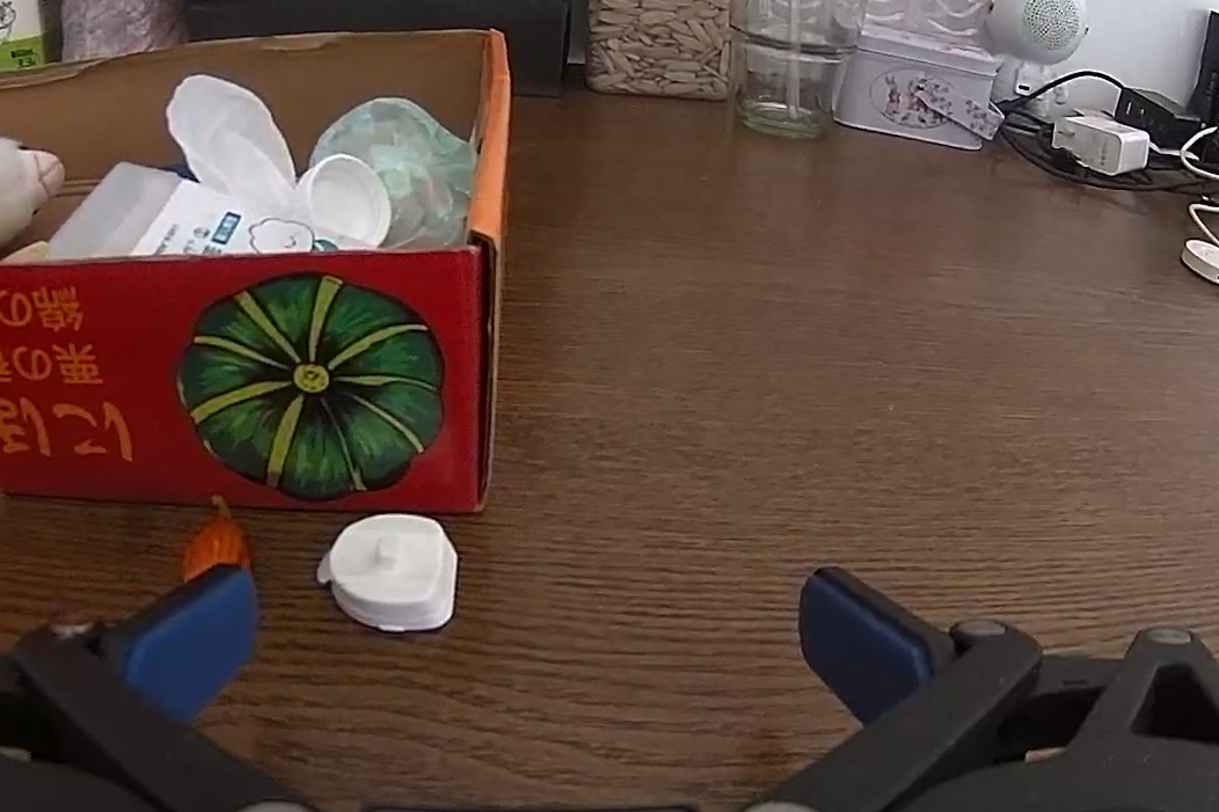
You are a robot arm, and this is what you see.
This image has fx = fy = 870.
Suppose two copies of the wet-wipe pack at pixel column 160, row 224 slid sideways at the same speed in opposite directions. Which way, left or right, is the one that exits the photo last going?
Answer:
right
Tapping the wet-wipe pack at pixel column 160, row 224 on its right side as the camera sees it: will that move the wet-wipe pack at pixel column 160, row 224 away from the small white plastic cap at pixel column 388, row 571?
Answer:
yes
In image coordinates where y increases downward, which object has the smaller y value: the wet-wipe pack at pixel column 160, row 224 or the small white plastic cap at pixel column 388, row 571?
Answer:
the wet-wipe pack
